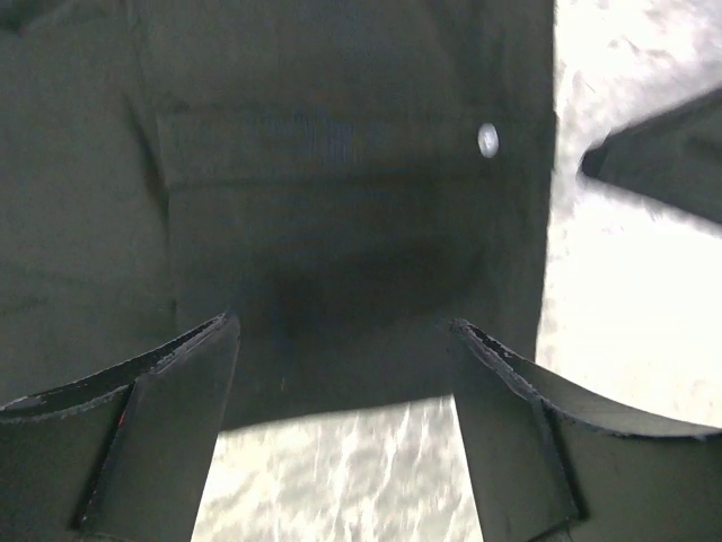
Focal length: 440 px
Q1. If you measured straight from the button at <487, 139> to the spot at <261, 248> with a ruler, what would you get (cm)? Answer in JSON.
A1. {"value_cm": 12.9}

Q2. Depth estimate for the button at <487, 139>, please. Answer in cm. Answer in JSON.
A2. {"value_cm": 23.0}

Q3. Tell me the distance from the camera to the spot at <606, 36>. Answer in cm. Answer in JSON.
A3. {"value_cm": 24.0}

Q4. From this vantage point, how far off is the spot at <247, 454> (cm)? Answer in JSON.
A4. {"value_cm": 23.9}

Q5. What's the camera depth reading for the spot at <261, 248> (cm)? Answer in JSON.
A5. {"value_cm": 21.6}

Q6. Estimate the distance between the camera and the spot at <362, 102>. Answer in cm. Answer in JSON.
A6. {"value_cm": 21.5}

